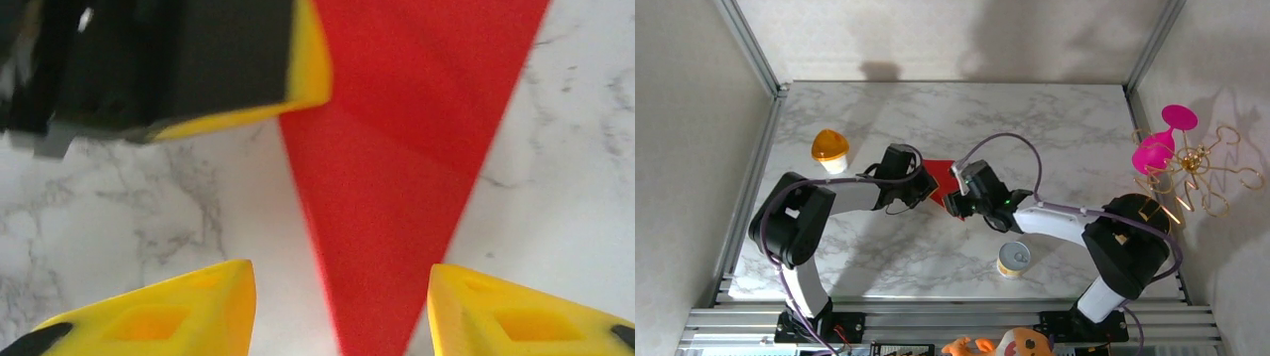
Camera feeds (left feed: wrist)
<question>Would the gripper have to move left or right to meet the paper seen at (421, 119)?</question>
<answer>Right for the paper seen at (421, 119).</answer>
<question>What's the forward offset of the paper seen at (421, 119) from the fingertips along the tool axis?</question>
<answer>The paper seen at (421, 119): 8.9 cm.</answer>
